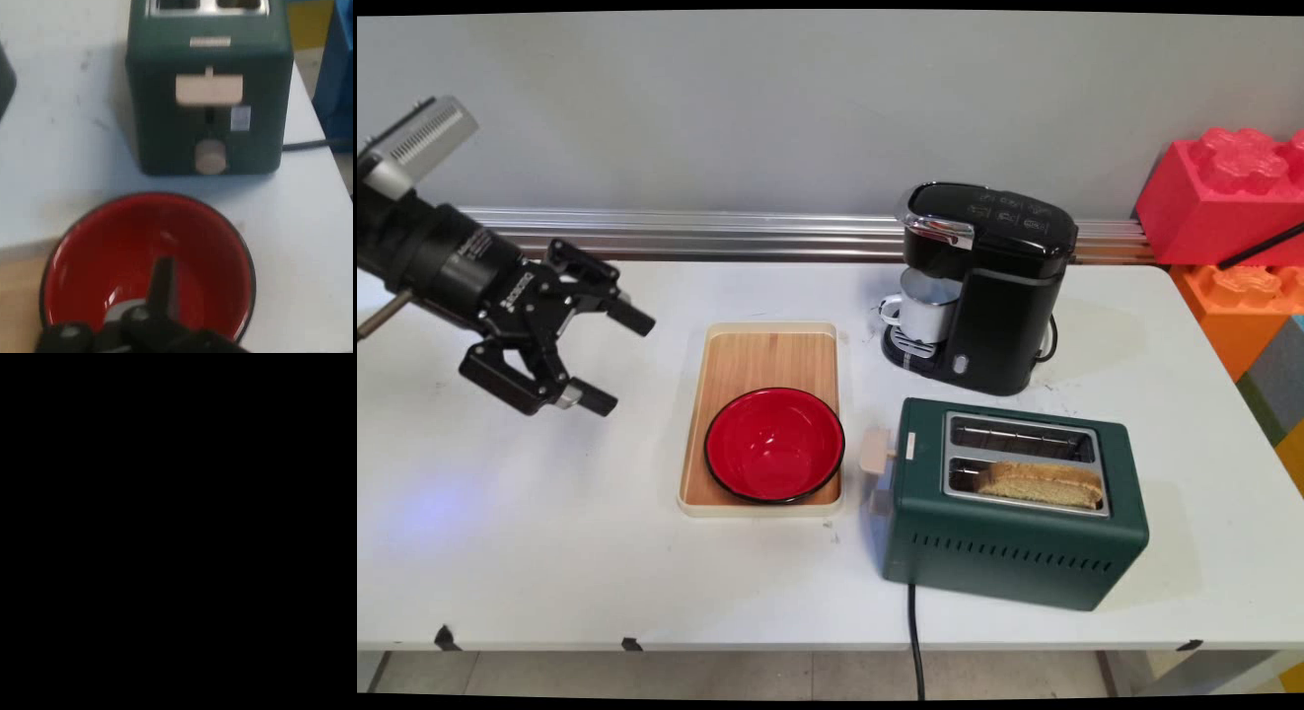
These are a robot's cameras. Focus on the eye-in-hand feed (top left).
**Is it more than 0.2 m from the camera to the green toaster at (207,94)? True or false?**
True.

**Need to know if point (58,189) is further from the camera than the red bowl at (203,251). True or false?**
True.

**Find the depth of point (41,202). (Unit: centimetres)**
About 51.7 cm.

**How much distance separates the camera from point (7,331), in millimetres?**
About 444 mm.

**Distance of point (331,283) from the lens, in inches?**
About 17.9 in.

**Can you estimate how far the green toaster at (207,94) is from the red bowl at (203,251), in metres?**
About 0.130 m.

